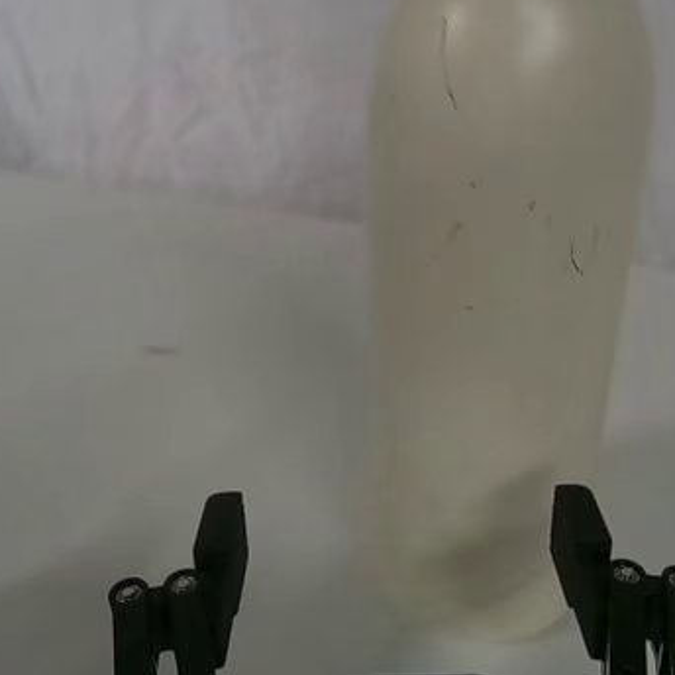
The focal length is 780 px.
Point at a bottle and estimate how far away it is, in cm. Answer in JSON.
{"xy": [513, 75], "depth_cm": 15.3}
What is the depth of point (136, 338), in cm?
38.3
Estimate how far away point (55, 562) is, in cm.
26.2
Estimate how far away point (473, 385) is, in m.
0.19
